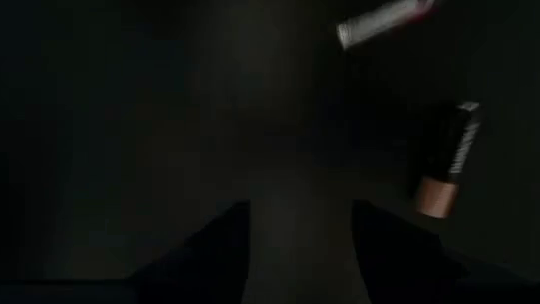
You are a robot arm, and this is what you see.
Q: Where along the depth axis is the surface at <324, 259>, counting from the camera?
(A) 4 in (B) 11 in (C) 7 in (D) 2 in
A: (C) 7 in
Q: please estimate depth for the surface at <516, 38>
(A) 20 in (B) 10 in (C) 3 in (D) 5 in
A: (D) 5 in
Q: I want to know how far the surface at <301, 1> is from the surface at <472, 272>.
(A) 5 in (B) 8 in
A: (A) 5 in
